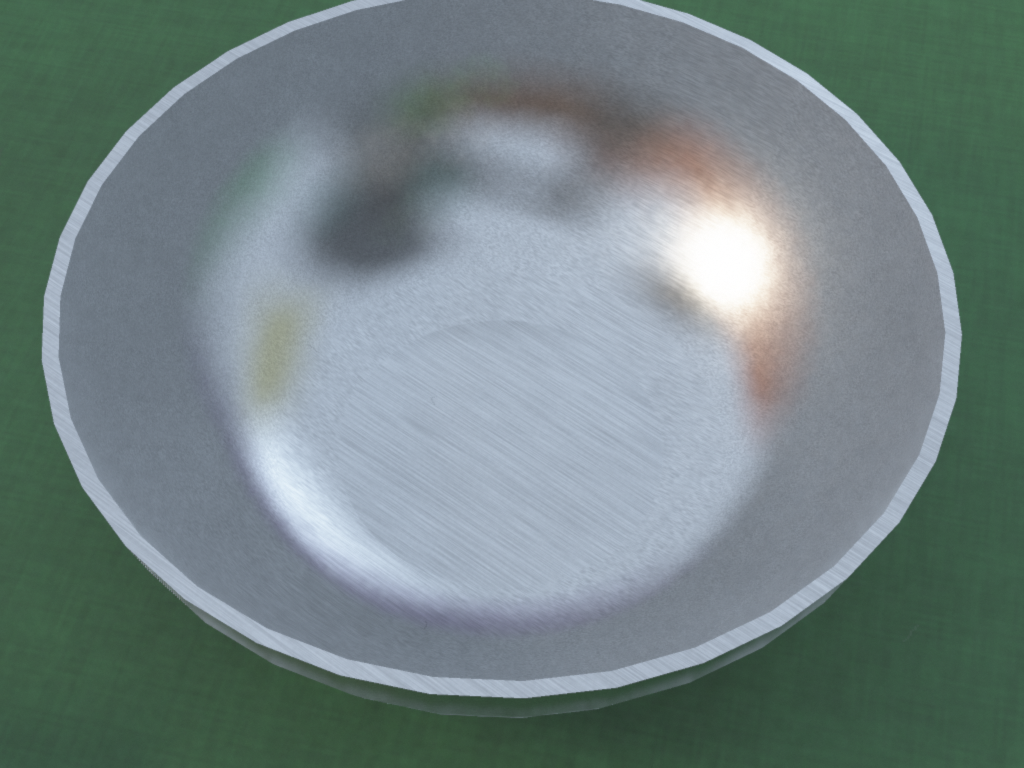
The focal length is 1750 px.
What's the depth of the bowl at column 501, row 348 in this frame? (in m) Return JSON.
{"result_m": 0.386}

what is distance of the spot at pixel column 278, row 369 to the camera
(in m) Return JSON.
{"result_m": 0.376}

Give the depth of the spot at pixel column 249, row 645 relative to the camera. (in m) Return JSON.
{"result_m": 0.290}

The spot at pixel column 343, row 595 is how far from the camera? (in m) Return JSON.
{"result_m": 0.344}

